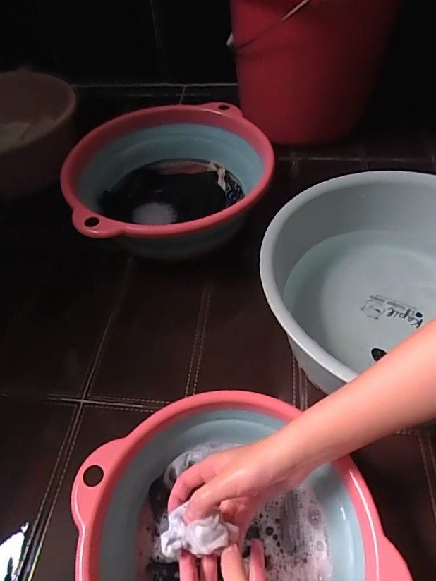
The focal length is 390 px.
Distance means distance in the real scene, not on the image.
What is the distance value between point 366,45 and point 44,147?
718 mm

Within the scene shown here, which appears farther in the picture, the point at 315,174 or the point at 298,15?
the point at 315,174

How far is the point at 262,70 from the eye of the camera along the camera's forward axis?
867 mm

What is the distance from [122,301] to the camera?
0.719m

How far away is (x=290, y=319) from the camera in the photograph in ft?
1.488

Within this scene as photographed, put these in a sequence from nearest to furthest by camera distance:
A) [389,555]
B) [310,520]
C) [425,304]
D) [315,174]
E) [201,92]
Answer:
[389,555] → [310,520] → [425,304] → [315,174] → [201,92]

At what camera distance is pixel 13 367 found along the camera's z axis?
0.778 m

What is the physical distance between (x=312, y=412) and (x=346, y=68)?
0.887 meters

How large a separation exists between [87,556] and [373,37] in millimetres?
1015

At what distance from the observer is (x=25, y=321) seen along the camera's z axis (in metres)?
0.752

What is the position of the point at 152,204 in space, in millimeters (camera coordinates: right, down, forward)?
(-125, -164, 757)

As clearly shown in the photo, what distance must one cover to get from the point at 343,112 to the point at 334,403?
1033 mm

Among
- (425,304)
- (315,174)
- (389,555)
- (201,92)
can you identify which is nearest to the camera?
(389,555)

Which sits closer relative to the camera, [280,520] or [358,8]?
[280,520]

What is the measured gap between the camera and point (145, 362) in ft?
2.507

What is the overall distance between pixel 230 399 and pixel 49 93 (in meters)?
0.836

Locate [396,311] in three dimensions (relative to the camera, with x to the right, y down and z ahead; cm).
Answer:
(27.1, 3.2, 59.7)

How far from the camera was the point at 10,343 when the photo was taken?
765 millimetres

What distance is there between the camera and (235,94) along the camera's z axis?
3.831ft

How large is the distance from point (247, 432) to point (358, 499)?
136 millimetres

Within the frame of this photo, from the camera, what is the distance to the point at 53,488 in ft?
1.659

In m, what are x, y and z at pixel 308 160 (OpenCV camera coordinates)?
(0.205, -0.295, 0.893)

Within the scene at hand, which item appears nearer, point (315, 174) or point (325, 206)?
point (325, 206)
